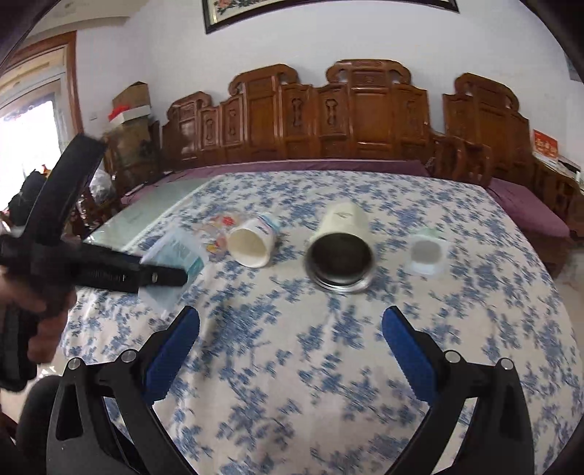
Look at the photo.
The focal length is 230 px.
How far does the small white cap-like cup seen at 425,254 lie from the point of view of this shot? Reply in plain English.
The distance between the lens and the small white cap-like cup seen at 425,254 is 27.6 cm.

Report the point-to-point distance between the long carved wooden bench seen at 365,121 and the wide worktop seen at 365,384. Reply in plain English.
Measured point to point, the long carved wooden bench seen at 365,121 and the wide worktop seen at 365,384 are 131.9 cm apart.

Estimate how far the small white cap-like cup seen at 425,254 lies from pixel 361,301 in the physical scene. Reply in plain English.
The distance separating pixel 361,301 and the small white cap-like cup seen at 425,254 is roughly 11.6 cm.

